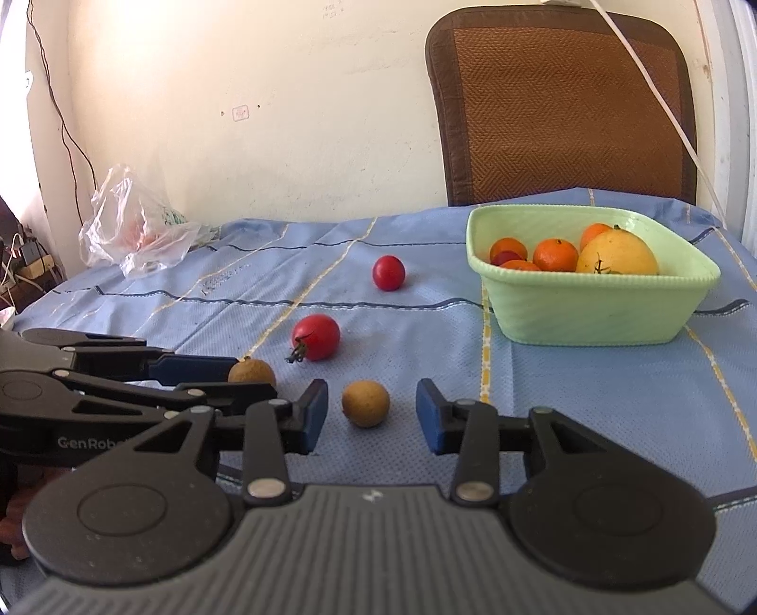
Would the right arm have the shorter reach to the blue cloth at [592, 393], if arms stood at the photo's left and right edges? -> Yes
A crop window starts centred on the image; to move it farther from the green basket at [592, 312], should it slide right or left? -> Left
